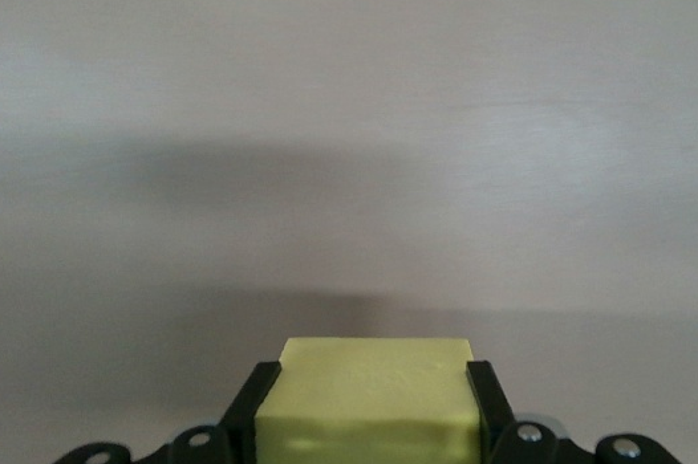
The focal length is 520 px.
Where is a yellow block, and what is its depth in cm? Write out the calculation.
Position in the image: (369, 420)
Opposite edges: (256, 424), (478, 424)
Span in pixels = 478 - 256 = 222 px
Actual span ≈ 5.4 cm
Distance from the camera = focal length * actual span / span in pixels = 520 * 5.4 / 222 = 12.6 cm
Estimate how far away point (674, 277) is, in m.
0.256
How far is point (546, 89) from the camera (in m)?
0.249
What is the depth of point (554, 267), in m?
0.253
